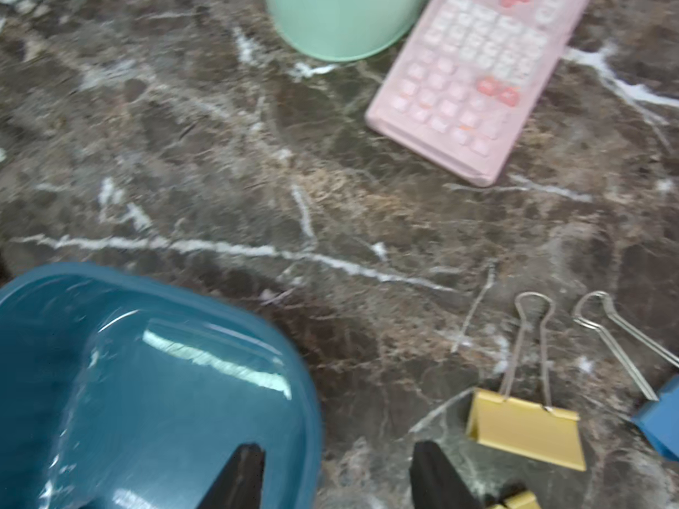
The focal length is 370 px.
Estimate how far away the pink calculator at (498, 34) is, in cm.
21.1
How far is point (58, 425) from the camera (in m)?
0.211
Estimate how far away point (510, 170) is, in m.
0.220
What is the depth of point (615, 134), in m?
0.218
